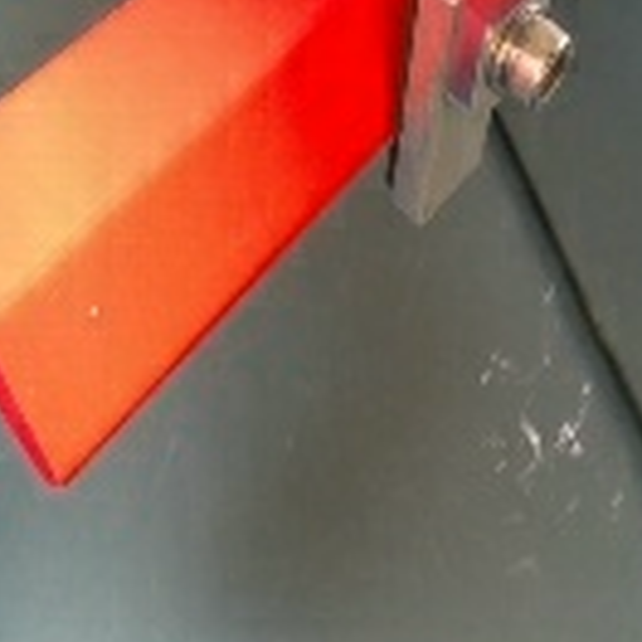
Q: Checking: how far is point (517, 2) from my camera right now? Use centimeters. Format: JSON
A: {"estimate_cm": 11.1}
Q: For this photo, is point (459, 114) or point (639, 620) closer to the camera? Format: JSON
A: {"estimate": "point (459, 114)"}
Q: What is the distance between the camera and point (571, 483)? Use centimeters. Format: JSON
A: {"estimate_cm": 29.6}
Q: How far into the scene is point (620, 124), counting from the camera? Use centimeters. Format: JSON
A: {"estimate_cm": 31.2}
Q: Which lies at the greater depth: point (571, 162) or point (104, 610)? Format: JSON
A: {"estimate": "point (571, 162)"}
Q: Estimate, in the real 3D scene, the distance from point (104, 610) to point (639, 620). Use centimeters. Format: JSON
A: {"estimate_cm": 18.8}
